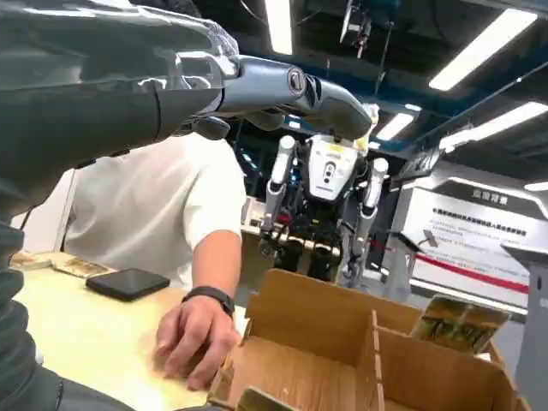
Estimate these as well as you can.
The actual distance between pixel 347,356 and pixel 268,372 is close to 3.0 in.
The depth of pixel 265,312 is 12.8 in.
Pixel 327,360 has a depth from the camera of 12.6 in.
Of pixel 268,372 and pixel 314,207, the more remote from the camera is pixel 314,207.
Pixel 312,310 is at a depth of 12.6 in.
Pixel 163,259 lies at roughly 33.3 in from the camera.
